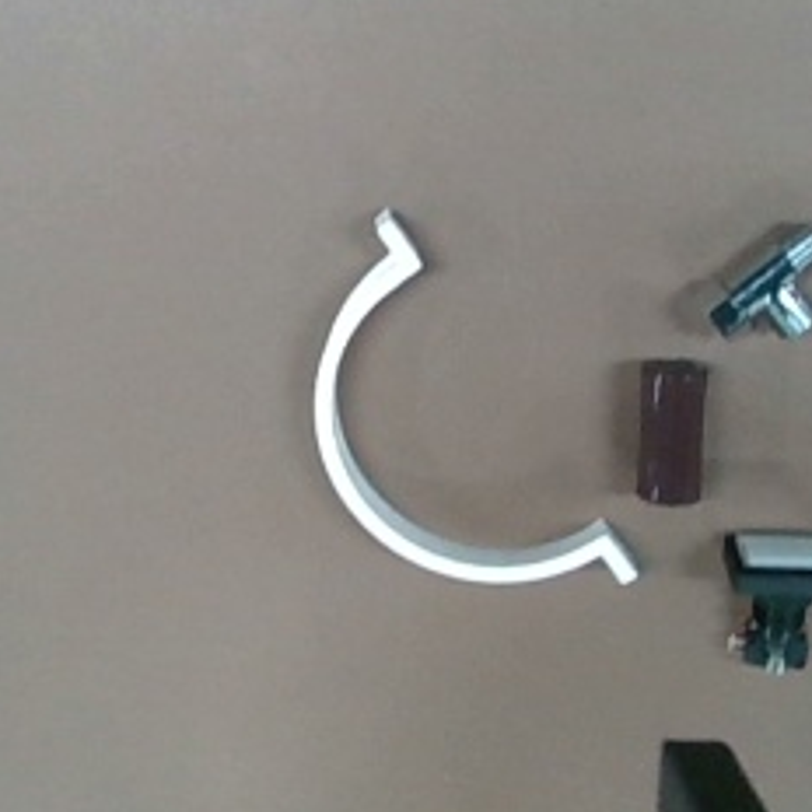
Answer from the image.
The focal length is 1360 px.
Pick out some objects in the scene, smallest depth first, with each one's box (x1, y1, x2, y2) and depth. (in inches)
dark brown cylinder: [637, 360, 707, 504], 23.3 in
white curved plastic part: [315, 210, 637, 584], 24.2 in

